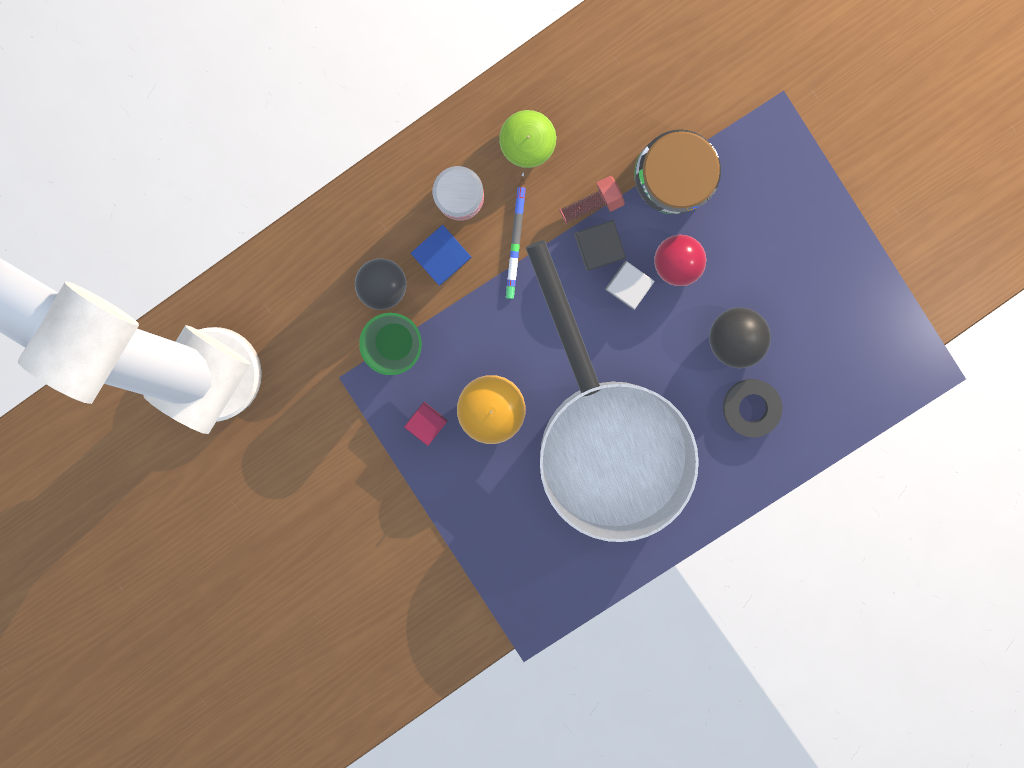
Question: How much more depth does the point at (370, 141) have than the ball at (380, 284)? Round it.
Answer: 0.7 m

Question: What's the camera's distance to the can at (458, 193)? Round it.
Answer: 2.1 m

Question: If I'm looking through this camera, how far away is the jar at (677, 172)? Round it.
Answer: 2.1 m

